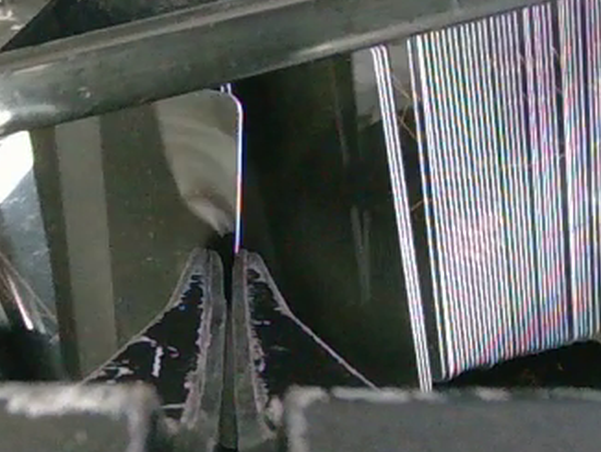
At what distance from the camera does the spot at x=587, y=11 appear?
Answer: approximately 14.1 cm
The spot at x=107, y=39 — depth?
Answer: approximately 8.9 cm
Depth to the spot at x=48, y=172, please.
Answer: approximately 17.0 cm
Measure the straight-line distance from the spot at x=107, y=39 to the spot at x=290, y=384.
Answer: approximately 4.8 cm
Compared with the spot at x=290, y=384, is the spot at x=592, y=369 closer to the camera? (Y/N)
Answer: N
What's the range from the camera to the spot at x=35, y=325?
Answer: approximately 18.8 cm
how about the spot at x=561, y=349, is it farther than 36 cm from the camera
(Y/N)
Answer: N
